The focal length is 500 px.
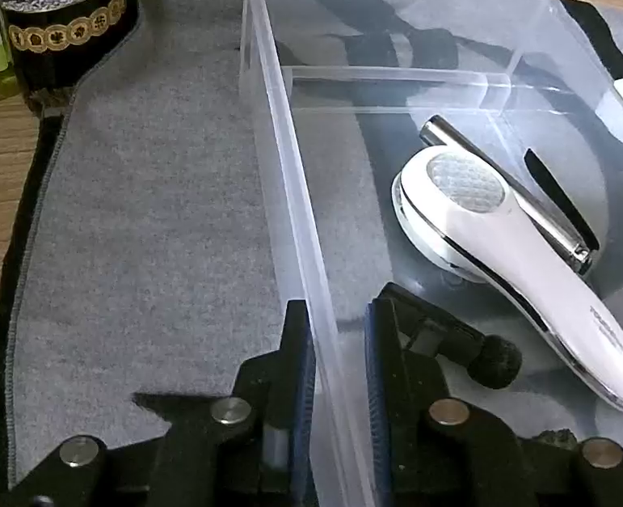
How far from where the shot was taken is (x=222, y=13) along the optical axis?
0.856 feet

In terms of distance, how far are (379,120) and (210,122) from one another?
0.088 metres

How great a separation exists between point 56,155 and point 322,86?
138 millimetres

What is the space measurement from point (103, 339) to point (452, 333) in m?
0.129

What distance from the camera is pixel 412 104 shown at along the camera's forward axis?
26.1cm

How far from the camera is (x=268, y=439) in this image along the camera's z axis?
0.078m

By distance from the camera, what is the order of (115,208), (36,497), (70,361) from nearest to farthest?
(36,497)
(70,361)
(115,208)

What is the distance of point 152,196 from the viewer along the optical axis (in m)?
0.211

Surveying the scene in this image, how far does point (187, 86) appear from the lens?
244mm

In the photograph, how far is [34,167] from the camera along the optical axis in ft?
0.716

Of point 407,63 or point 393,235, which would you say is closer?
point 393,235

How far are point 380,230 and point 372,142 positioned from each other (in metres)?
0.053

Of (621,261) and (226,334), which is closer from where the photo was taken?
(226,334)

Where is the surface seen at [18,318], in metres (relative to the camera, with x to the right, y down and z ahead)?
(-0.117, 0.029, 0.174)

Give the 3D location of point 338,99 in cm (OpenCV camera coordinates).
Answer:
(1.4, -8.1, 25.3)

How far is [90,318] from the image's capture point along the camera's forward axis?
0.179 meters

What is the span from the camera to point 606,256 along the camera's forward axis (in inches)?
8.85

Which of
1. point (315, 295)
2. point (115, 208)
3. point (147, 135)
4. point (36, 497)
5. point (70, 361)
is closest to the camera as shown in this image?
point (36, 497)

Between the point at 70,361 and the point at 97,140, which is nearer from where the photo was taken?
the point at 70,361

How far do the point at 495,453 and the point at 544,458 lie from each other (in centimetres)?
1.1

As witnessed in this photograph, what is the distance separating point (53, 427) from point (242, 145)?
0.152 metres

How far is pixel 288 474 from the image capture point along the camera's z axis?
73mm

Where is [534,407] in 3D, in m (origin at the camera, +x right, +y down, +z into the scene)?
(0.088, 0.065, 0.179)
